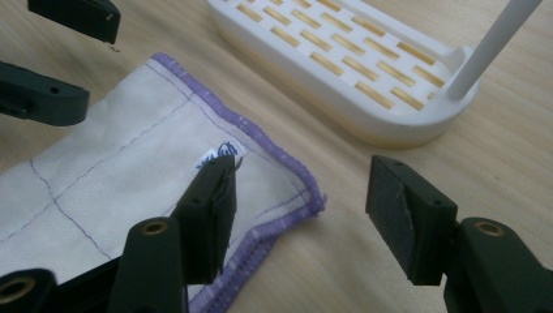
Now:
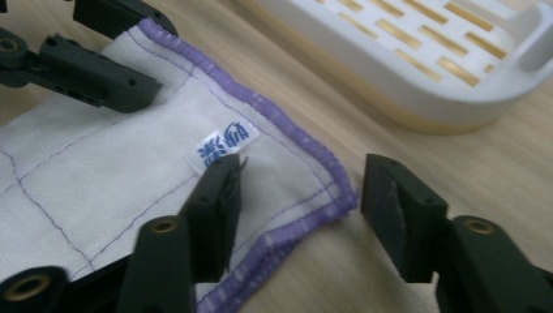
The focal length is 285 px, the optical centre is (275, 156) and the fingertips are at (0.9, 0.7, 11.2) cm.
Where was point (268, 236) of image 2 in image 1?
[254, 231]
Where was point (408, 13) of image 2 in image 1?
[368, 51]
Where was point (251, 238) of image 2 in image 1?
[240, 237]
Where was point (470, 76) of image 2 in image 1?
[416, 102]
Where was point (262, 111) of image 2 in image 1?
[247, 132]
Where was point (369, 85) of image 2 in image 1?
[337, 112]
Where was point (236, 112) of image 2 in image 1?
[227, 133]
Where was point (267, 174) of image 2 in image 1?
[254, 182]
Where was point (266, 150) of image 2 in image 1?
[252, 164]
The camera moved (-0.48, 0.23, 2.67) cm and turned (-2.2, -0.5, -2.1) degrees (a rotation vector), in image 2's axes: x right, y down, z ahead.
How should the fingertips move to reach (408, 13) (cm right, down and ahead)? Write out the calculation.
In image 1: (368, 51)
Lens distortion: small
With the camera's turn undone = (368, 51) rotated by (2.2, 0.5, 2.1) degrees = (376, 42)
Disparity in x = 376 - 408 = -32 px
Pixels from centre = 376 - 275 = 101 px
Depth = (focal length · move right - pixels from centre · move ahead) / disparity = (285 · (-0.48) - 101 · 2.67) / (-32) = (-136.8 - 269.67) / (-32) = -406.47 / (-32) = 12.7 cm
Right of the camera = (x - centre x) · depth / focal length = (408 - 275) · 12.7 / 285 = 5.9 cm
Down from the camera = (y - centre y) · depth / focal length = (13 - 156) · 12.7 / 285 = -6.4 cm
Offset = (right, down, depth) - fingertips = (5.9, -6.4, 12.7) - (0.9, 0.7, 11.2) = (5.0, -7.1, 1.5) cm
Between the fingers? no
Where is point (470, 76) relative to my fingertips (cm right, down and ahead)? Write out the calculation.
In image 1: (416, 102)
Lens distortion: small
With the camera's turn undone = (416, 102) rotated by (2.2, 0.5, 2.1) degrees = (422, 96)
Disparity in x = 422 - 470 = -48 px
Pixels from centre = 422 - 275 = 147 px
Depth = (focal length · move right - pixels from centre · move ahead) / disparity = (285 · (-0.48) - 147 · 2.67) / (-48) = (-136.8 - 392.49) / (-48) = -529.29 / (-48) = 11.0 cm
Right of the camera = (x - centre x) · depth / focal length = (470 - 275) · 11.0 / 285 = 7.5 cm
Down from the camera = (y - centre y) · depth / focal length = (76 - 156) · 11.0 / 285 = -3.1 cm
Offset = (right, down, depth) - fingertips = (7.5, -3.1, 11.0) - (0.9, 0.7, 11.2) = (6.6, -3.8, -0.2) cm
Between the fingers? no
